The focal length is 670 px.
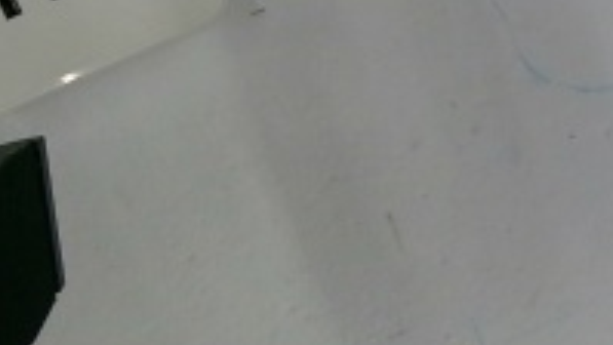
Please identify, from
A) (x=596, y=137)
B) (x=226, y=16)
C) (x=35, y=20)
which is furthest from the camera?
(x=596, y=137)

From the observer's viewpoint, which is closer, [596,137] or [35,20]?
[35,20]

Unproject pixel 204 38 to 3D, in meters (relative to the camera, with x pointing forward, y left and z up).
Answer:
(0.218, 0.033, 0.044)

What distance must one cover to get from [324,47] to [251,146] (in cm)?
4.2

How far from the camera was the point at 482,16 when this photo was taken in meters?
0.224

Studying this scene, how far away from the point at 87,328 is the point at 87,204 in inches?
1.75

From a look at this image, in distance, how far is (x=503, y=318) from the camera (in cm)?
25.0

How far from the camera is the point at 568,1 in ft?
0.739

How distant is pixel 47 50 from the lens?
0.187m

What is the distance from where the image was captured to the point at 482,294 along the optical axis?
24.7cm

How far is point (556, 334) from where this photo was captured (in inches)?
9.97

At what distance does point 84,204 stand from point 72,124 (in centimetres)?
2.8

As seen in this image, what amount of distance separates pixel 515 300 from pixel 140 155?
0.144 meters

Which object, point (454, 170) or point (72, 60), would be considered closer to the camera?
point (72, 60)

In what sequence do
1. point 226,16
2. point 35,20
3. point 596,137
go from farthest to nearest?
point 596,137, point 226,16, point 35,20

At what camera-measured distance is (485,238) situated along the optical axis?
0.242 m

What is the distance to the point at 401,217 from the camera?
23.8 centimetres

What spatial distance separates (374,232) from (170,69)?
90 millimetres

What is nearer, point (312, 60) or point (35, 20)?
point (35, 20)

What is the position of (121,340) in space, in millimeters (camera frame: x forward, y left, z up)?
(239, 65, -58)

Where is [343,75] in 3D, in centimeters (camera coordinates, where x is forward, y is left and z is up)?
(22.5, -1.2, 3.3)

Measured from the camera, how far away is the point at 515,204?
0.788 ft
